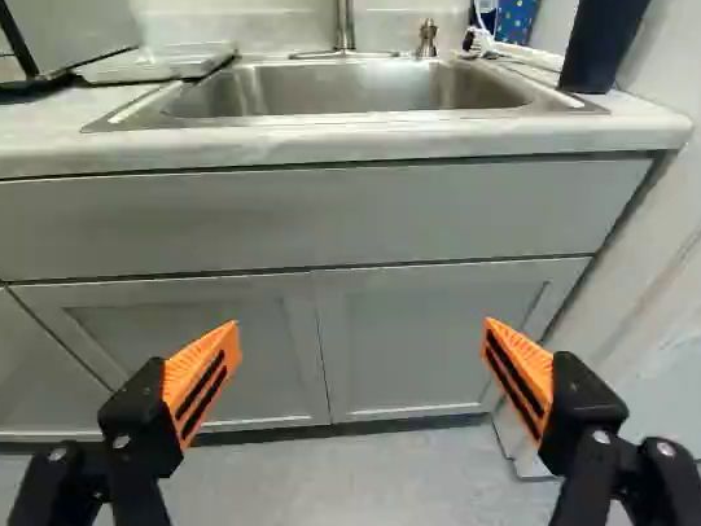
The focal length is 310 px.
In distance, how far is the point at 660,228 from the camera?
1.320ft

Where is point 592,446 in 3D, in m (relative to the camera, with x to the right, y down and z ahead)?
(0.081, 0.061, 0.100)

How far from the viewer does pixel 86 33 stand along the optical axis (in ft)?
1.841

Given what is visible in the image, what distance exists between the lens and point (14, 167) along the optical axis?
13.47 inches

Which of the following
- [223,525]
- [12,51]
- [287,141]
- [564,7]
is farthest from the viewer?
[223,525]

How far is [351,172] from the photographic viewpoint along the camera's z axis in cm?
36.6

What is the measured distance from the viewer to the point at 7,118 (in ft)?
1.341

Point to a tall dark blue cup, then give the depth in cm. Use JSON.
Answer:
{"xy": [613, 16], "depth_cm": 36.3}

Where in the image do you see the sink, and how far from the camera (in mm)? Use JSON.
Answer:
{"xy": [346, 90], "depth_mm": 719}

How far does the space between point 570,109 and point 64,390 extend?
1051 mm

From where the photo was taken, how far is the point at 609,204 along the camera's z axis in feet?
1.362

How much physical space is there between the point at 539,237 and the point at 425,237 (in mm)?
176

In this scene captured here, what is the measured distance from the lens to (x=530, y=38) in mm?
656

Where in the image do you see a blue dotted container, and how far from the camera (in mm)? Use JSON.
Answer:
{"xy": [518, 11], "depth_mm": 612}

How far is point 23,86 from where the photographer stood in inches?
18.10

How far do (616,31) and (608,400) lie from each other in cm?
50.1

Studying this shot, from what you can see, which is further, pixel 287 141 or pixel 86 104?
pixel 86 104

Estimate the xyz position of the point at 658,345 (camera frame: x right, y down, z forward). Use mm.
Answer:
(446, 119, 429)

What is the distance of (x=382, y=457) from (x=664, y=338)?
0.697m

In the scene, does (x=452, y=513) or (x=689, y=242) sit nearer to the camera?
(x=689, y=242)
